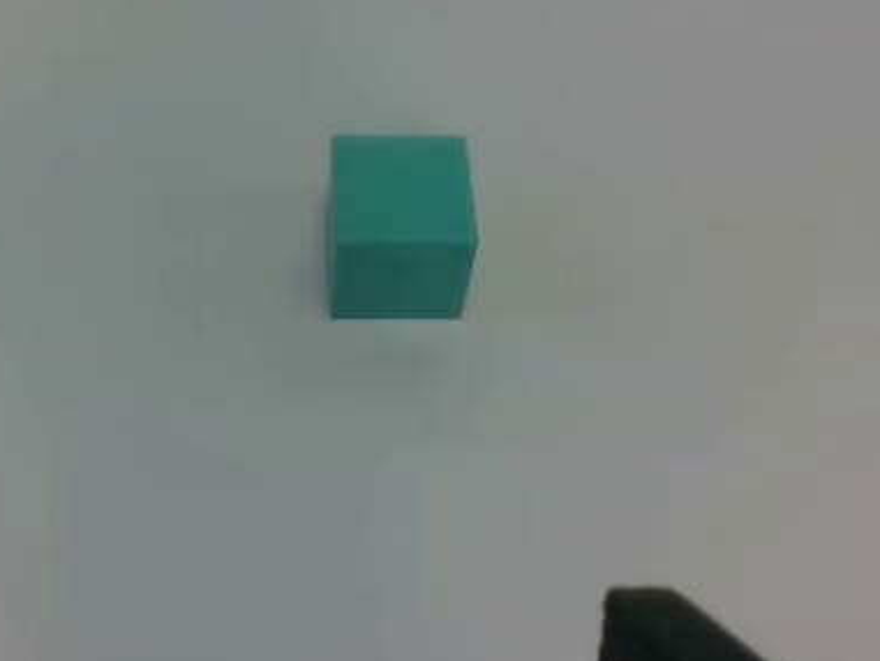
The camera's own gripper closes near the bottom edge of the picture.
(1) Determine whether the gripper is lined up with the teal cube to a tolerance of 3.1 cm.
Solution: No
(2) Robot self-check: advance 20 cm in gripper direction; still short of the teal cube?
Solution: Yes
